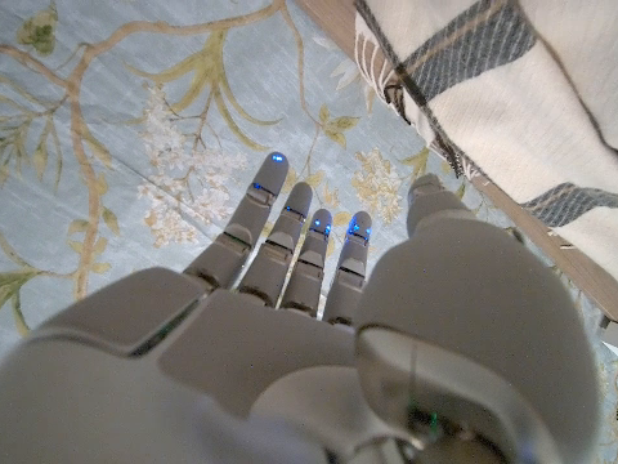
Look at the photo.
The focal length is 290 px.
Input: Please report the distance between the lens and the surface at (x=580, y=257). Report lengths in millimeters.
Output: ~416 mm
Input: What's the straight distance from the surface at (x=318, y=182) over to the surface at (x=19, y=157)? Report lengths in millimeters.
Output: ~301 mm
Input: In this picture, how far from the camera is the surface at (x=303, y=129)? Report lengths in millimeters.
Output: ~354 mm
